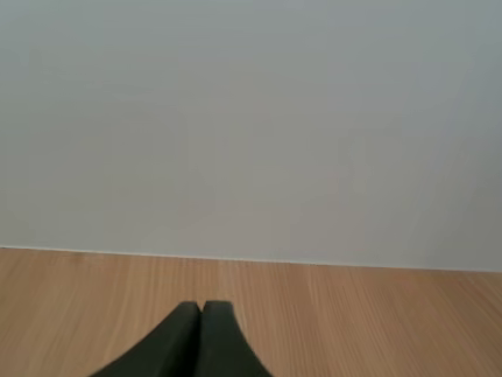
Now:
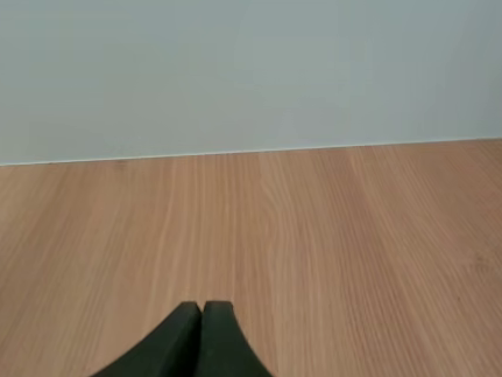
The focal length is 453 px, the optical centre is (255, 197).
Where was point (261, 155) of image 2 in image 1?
[221, 263]
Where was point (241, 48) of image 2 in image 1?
[214, 162]
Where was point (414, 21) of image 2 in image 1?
[376, 158]
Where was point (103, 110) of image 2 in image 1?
[68, 202]
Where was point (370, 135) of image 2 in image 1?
[329, 255]
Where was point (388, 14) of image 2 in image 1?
[354, 150]
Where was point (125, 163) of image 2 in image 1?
[82, 256]
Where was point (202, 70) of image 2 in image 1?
[173, 177]
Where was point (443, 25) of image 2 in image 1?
[402, 165]
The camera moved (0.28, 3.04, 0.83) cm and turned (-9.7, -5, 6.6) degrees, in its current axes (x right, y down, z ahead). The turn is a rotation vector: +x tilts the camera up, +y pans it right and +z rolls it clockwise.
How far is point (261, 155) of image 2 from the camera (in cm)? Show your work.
Match in image 1: (221, 263)
Lens distortion: small
Corrected for the turn = (221, 263) rotated by (9.7, 5, -6.6) degrees = (264, 187)
Disparity in y = 187 - 155 = 32 px
Pixels from centre = 187 - 197 = -10 px
Depth = (focal length * move down - pixels from centre * move ahead) / disparity = (453 * 3.04 - (-10) * 0.83) / 32 = (1377.12 - (-8.3)) / 32 = 1385.42 / 32 = 43.3 cm
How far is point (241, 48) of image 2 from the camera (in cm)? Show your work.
Match in image 1: (214, 162)
Lens distortion: small
Corrected for the turn = (214, 162) rotated by (9.7, 5, -6.6) degrees = (245, 86)
Disparity in y = 86 - 48 = 38 px
Pixels from centre = 86 - 197 = -111 px
Depth = (focal length * move down - pixels from centre * move ahead) / disparity = (453 * 3.04 - (-111) * 0.83) / 38 = (1377.12 - (-92.13)) / 38 = 1469.25 / 38 = 38.7 cm
